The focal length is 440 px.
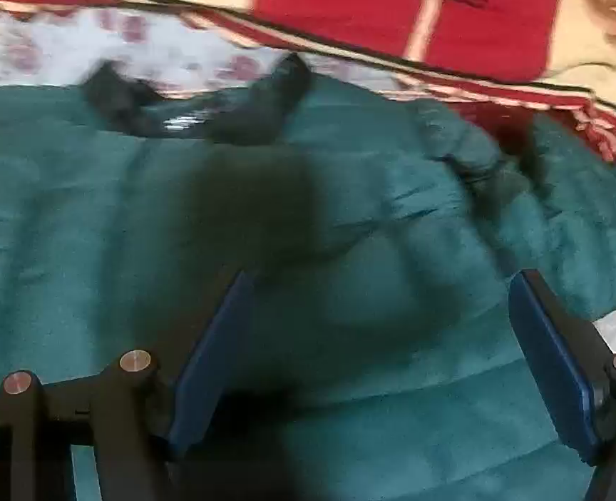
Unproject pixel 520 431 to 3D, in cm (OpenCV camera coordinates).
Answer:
(10.6, 10.1, 20.0)

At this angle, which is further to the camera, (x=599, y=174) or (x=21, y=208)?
(x=599, y=174)

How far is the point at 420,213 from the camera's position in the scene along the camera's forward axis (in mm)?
243

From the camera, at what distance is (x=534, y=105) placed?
37.9 centimetres

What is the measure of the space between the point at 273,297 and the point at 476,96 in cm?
29.2

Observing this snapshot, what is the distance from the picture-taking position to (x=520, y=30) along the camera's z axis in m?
0.332

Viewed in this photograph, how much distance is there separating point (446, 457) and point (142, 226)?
0.179m

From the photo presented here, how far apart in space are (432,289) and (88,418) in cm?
18.9

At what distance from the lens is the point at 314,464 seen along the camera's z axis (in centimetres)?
18.1

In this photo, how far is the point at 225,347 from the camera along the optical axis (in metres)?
0.101

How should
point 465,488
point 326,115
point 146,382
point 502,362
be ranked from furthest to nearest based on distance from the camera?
point 326,115, point 502,362, point 465,488, point 146,382

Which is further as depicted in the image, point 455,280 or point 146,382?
point 455,280

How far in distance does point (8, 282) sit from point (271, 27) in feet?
0.802

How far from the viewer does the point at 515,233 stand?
0.256 meters

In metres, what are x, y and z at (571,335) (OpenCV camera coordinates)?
(0.054, 0.020, 0.080)

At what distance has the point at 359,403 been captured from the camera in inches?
7.88

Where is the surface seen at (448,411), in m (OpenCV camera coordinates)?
(0.067, 0.083, 0.203)

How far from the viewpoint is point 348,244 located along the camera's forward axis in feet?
0.737

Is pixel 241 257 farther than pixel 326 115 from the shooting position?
No

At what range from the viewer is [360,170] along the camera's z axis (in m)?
0.250

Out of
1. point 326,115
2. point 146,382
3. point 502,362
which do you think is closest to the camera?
point 146,382

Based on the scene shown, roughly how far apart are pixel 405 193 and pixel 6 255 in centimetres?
21.7

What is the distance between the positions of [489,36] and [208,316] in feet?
1.174
